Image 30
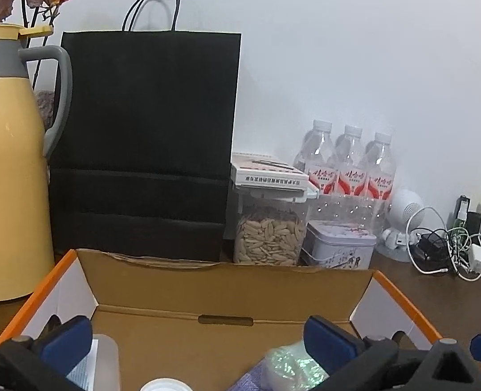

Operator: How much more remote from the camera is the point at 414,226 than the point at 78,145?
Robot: I'd say 17.5 cm.
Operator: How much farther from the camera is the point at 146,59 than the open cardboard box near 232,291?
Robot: The gap is 7.7 cm.
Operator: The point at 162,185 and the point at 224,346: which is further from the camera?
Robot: The point at 162,185 is the more distant one.
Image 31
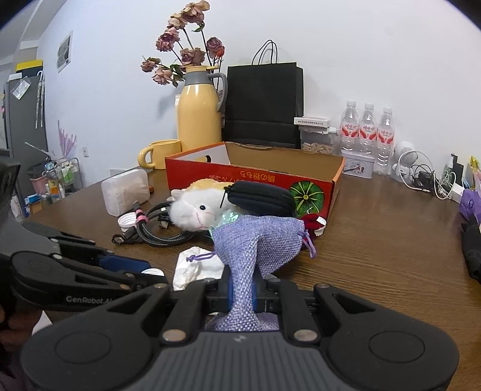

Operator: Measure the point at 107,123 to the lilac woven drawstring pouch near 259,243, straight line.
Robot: Estimated: 148.1 cm.
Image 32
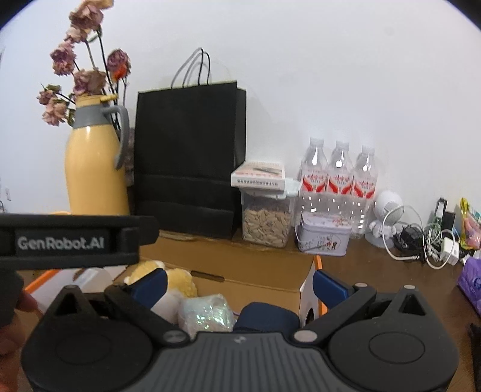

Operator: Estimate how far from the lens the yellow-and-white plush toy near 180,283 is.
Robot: I'd say 25.0 cm.
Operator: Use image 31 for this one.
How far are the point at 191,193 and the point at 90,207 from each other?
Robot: 28.8 cm or so.
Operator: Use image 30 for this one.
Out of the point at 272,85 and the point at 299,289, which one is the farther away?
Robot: Probably the point at 272,85.
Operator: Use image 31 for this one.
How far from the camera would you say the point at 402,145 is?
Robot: Close to 54.2 cm.
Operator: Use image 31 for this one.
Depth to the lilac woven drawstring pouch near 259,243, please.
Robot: It's about 14.0 cm away.
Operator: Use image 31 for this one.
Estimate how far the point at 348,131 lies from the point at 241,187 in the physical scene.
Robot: Approximately 57.0 cm.
